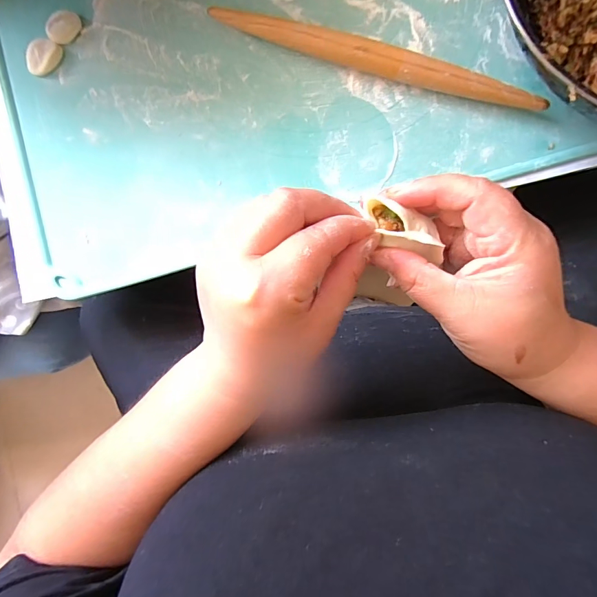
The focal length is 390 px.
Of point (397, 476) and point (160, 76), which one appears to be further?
point (160, 76)

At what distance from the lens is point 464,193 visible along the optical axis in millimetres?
176

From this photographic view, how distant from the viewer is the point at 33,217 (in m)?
0.414

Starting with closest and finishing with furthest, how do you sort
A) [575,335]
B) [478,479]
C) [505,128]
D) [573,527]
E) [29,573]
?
[573,527] → [478,479] → [575,335] → [29,573] → [505,128]

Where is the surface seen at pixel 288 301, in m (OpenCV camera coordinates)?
(-0.004, 0.001, 0.165)

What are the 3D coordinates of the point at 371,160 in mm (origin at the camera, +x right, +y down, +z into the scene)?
(71, -135, 378)

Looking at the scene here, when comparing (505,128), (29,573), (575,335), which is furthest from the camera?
(505,128)

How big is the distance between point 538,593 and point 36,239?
0.487 m

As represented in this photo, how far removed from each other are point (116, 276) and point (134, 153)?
0.426 ft

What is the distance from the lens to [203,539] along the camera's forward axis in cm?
17.4

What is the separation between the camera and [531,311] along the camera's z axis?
17.9cm

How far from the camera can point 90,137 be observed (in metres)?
0.408

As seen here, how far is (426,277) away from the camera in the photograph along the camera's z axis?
0.641 feet

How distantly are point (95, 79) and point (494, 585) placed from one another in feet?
1.698

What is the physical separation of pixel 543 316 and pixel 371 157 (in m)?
0.251

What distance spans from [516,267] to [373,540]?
0.133 metres

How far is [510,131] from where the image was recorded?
36.6 centimetres

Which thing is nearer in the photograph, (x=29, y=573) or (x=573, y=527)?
(x=573, y=527)

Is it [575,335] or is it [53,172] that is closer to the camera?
[575,335]

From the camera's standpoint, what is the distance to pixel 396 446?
0.621 ft

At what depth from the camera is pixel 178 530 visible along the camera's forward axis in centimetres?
18.6

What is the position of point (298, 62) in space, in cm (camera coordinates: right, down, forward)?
(0.0, -23.4, 38.3)

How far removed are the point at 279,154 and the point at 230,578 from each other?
347 mm
